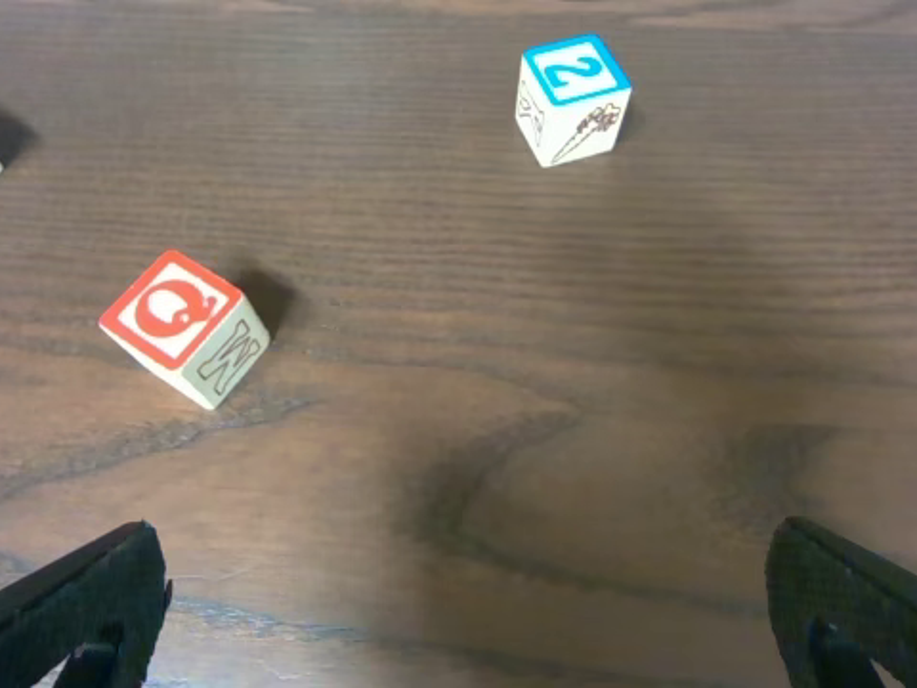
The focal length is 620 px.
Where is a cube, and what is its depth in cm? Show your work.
Position in the image: (574, 88)
Endpoints: (557, 42), (587, 156)
Size in the image = √((587 − 557)² + (156 − 42)²) = 118 px
Real size ≈ 4.1 cm
Depth = focal length × real size ÷ size in the image = 620 × 4.1 ÷ 118 = 21.5 cm
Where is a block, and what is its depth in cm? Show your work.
Position in the image: (184, 323)
Endpoints: (137, 281), (244, 374)
Size in the image = √((244 − 137)² + (374 − 281)²) = 142 px
Real size ≈ 4.0 cm
Depth = focal length × real size ÷ size in the image = 620 × 4.0 ÷ 142 = 17.5 cm
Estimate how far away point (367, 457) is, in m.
0.185
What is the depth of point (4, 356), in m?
0.199
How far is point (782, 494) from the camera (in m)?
0.180
